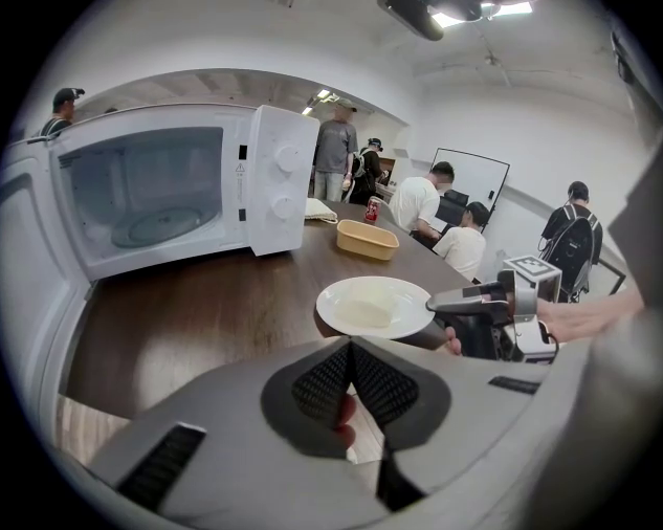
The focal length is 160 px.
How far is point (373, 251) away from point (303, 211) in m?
0.197

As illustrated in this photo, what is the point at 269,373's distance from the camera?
6.3 cm

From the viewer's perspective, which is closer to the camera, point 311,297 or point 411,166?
point 311,297

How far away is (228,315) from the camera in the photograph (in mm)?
184

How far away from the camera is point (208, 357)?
5.32 inches

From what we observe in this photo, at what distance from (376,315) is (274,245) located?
0.211m

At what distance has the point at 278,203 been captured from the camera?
229mm

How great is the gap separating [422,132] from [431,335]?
322.0 cm

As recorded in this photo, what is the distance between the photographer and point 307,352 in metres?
0.084

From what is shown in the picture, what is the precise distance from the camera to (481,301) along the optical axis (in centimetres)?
14.0

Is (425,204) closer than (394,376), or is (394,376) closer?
(394,376)

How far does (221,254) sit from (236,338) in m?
0.187

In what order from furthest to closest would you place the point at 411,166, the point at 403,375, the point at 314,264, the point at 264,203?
the point at 411,166
the point at 314,264
the point at 264,203
the point at 403,375

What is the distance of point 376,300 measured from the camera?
247 mm

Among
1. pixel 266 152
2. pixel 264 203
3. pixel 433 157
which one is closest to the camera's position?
pixel 266 152

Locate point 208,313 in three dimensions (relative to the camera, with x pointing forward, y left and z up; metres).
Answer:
(0.176, 0.163, -0.064)

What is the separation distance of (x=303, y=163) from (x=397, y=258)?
324mm

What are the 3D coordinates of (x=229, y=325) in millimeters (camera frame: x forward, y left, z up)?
(174, 128, -76)

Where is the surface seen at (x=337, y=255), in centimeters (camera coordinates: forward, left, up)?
(35.9, -1.4, 2.3)

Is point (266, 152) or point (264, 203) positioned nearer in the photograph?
point (266, 152)

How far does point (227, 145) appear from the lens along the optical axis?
6.59 inches

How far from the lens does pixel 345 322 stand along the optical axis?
0.205 metres

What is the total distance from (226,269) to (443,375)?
0.306 metres
